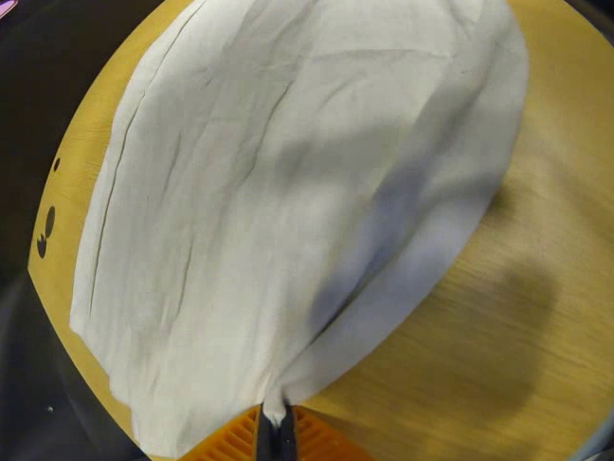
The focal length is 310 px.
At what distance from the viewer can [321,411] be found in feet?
0.405

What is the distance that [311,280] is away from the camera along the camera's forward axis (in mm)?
137

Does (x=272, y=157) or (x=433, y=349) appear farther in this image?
(x=272, y=157)

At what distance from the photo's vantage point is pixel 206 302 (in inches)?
6.51

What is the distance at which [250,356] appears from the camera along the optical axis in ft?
0.473

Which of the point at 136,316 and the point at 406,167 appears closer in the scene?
the point at 406,167

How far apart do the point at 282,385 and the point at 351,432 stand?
0.145 ft

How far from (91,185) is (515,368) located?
41.8 centimetres

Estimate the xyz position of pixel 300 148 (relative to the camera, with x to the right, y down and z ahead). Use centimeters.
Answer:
(-0.3, -4.8, 15.2)

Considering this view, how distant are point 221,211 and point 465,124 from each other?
0.139m

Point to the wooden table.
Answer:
(558, 250)

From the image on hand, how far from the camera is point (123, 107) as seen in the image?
0.278 m

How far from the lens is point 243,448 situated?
0.283 feet

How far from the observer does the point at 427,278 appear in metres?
0.115

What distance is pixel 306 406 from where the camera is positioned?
12.7cm

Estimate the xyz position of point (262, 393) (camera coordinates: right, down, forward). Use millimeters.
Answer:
(-22, 95, 135)

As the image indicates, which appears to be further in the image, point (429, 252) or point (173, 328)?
point (173, 328)

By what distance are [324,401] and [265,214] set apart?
11.1cm
